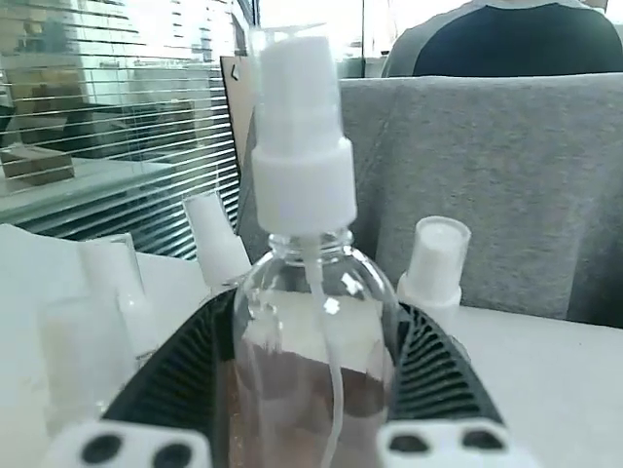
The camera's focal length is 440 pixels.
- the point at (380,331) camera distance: 4.3 in.
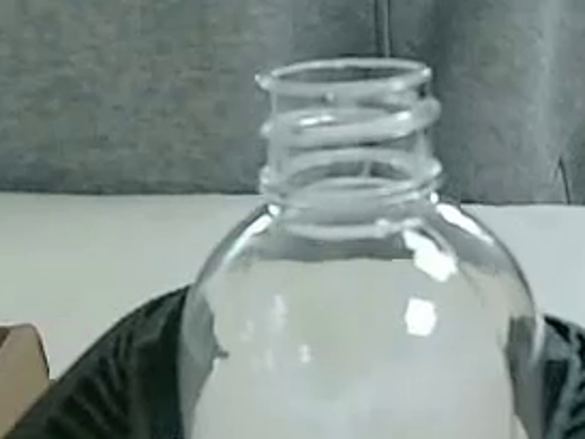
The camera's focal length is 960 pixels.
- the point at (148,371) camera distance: 4.7 in.
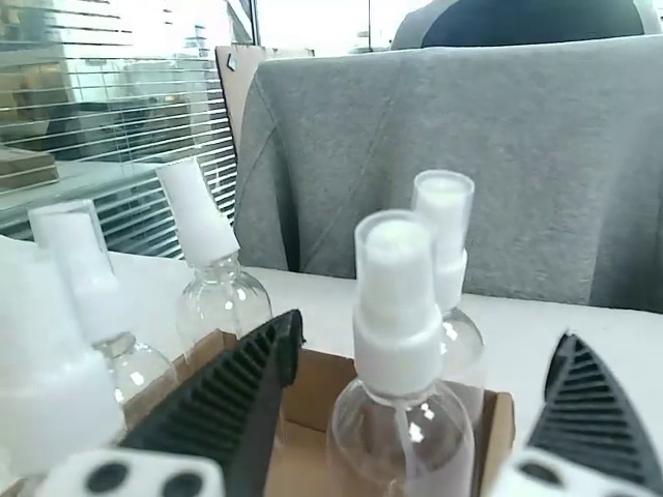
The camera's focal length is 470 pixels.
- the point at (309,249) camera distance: 23.2 in.
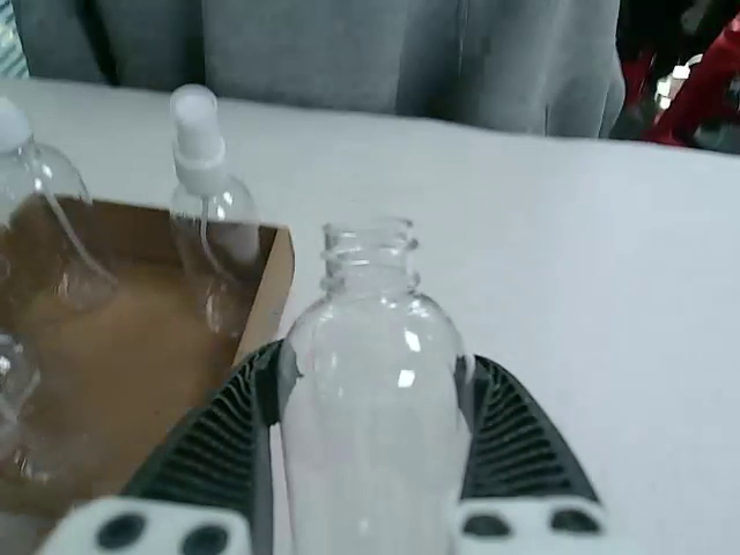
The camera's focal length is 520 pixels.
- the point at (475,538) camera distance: 2.8 in.
